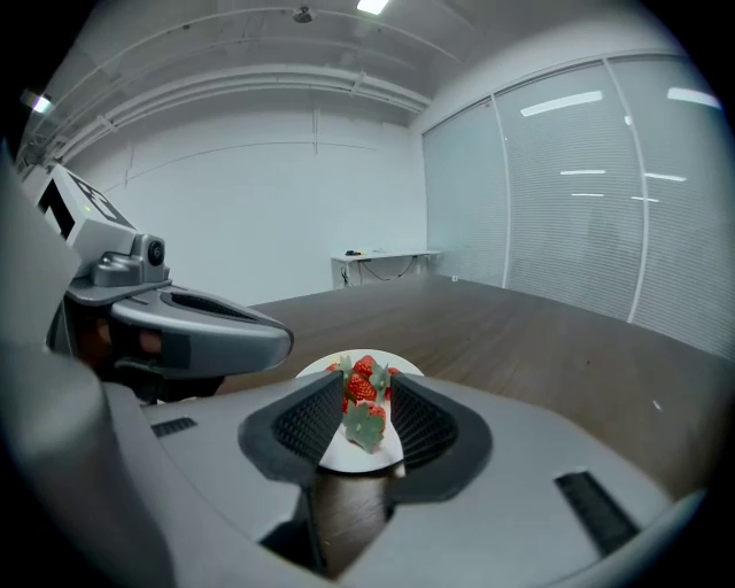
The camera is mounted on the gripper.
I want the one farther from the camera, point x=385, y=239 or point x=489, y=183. Point x=385, y=239.
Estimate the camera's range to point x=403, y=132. Approx. 1.89 m.
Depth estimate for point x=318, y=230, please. Approx. 1.88 m.
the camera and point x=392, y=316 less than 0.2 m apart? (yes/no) No.
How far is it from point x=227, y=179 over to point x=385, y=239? Approx. 2.00 m.
